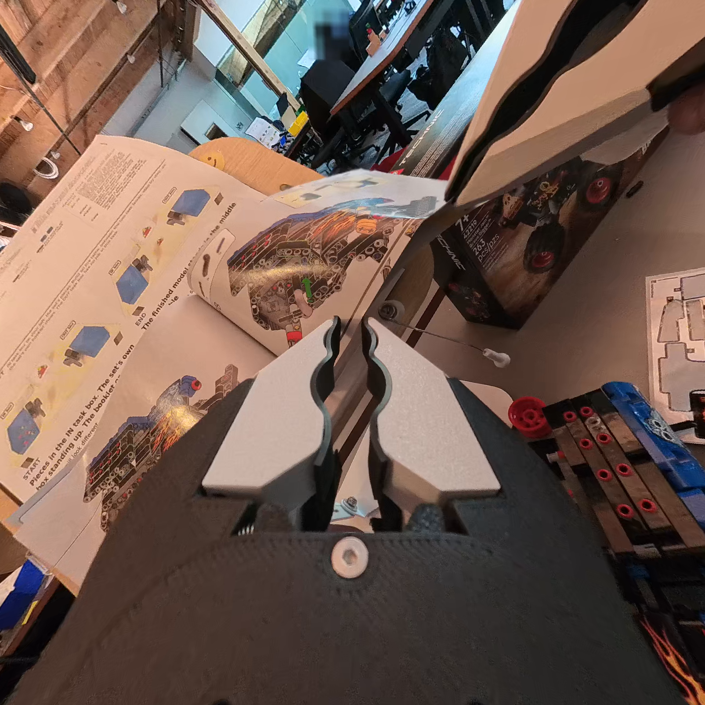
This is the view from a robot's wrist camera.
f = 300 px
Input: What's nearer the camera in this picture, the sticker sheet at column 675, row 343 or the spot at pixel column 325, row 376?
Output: The spot at pixel column 325, row 376 is closer.
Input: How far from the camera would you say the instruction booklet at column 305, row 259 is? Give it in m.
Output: 0.16 meters from the camera.
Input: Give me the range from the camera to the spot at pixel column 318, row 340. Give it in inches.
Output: The depth is 4 inches.
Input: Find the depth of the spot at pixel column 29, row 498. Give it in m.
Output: Estimated at 0.19 meters.
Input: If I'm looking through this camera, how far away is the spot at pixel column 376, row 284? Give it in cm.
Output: Looks like 14 centimeters.
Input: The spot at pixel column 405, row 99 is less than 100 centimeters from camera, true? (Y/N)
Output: N
